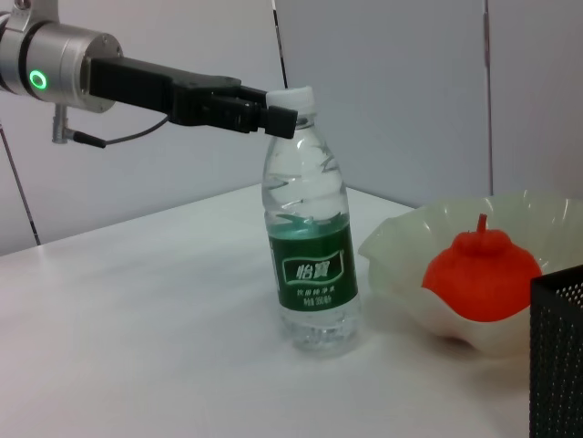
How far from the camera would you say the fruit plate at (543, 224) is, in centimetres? About 48.0 cm
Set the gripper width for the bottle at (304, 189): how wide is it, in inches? About 2.3 in
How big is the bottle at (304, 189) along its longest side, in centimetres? About 18.2 cm
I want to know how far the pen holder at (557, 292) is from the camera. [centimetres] About 24.5 cm
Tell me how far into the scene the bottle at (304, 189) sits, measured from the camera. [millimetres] About 366 mm
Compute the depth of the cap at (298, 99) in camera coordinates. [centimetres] About 35.7 cm
